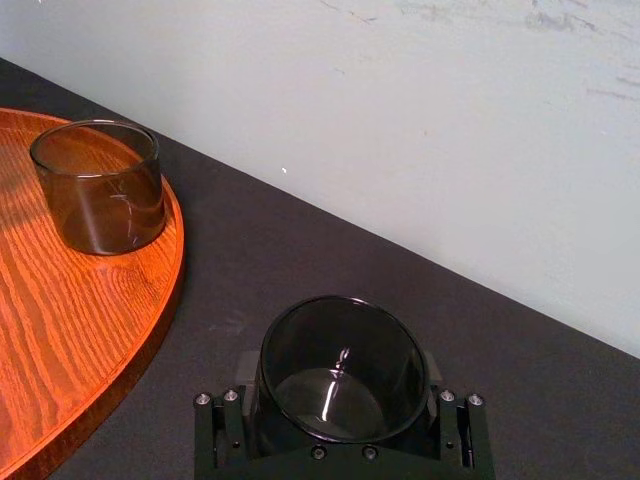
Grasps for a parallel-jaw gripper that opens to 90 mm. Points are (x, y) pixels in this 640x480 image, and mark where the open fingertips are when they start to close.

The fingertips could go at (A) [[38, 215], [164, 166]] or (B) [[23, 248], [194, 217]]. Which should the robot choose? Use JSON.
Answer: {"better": "A", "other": "slips"}

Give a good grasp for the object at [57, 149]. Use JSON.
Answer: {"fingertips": [[21, 197], [178, 178]]}

